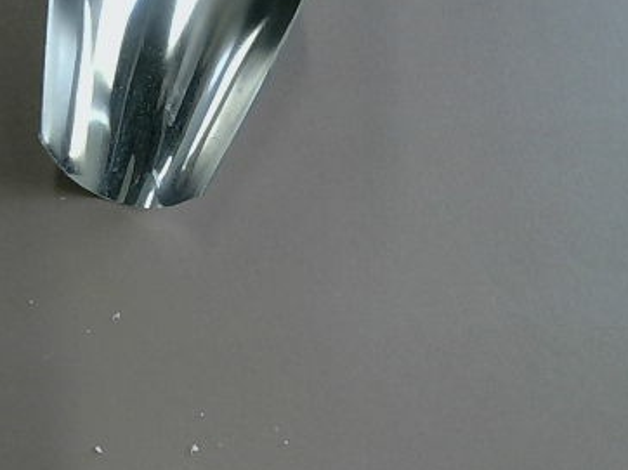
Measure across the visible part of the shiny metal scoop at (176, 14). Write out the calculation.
True size ≈ 9.3 cm
Endpoints: (51, 0), (289, 27)
Apparent size = √((289 - 51)² + (27 - 0)²) = 240 px
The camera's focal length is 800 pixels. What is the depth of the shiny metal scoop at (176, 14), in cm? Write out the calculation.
Distance = focal length × true size / apparent size = 800 × 9.3 / 240 = 31.0 cm
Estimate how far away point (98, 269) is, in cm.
33.3
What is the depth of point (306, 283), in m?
0.33
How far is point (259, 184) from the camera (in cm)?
33.5
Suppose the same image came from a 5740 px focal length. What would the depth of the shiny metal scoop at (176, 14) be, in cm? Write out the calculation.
Distance = focal length × true size / apparent size = 5740 × 9.3 / 240 = 222.4 cm
